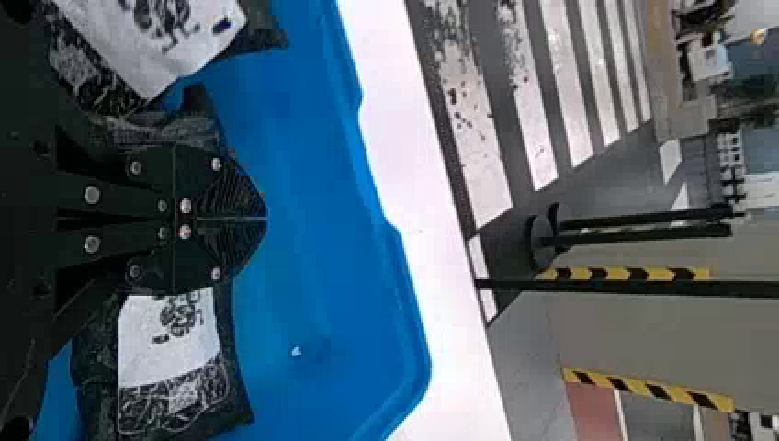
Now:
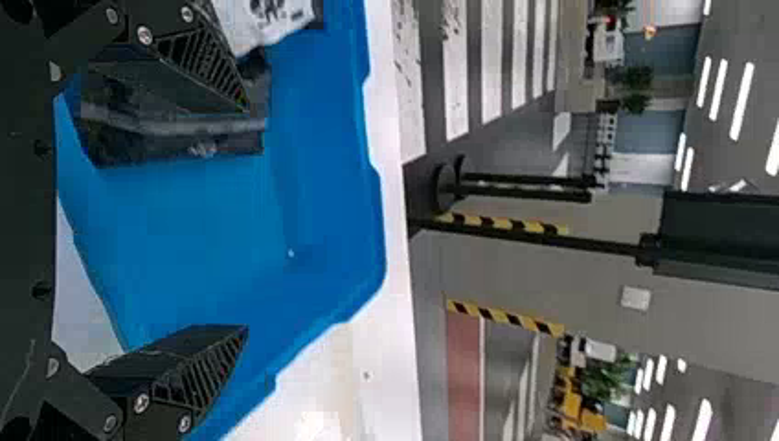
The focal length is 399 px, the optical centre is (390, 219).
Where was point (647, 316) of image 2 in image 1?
out of view
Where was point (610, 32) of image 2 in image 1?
[708, 46]
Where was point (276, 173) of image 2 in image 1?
[265, 249]
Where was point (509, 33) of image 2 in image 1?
[587, 72]
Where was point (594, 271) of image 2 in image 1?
[760, 322]
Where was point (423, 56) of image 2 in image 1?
[493, 108]
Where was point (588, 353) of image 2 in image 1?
[776, 428]
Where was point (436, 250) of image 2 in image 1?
[543, 313]
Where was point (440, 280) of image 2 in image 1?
[553, 346]
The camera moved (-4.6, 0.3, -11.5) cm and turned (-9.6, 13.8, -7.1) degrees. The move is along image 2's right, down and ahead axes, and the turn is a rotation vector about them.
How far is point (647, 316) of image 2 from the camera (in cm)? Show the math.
Same point in image 1: out of view, so can't triangulate
Depth ≈ 218.2 cm
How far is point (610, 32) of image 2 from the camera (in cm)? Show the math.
Same point in image 1: (708, 46)
Lens distortion: small
Without the rotation = (708, 46) rotated by (9.6, -13.8, 7.1) degrees = (611, 28)
Disparity in y = 28 - 32 = -4 px, too small to triangulate
Depth ≈ 790.0 cm
